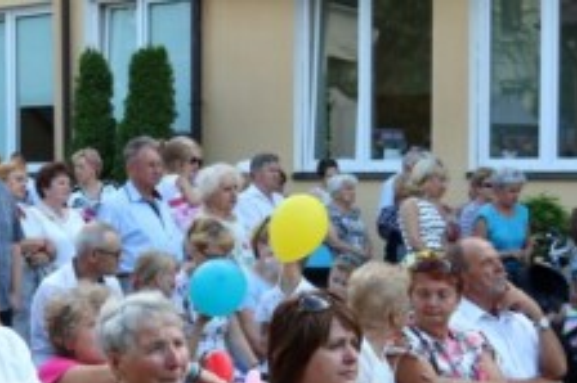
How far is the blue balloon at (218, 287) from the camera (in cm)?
778.5
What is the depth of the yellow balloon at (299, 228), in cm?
841.4
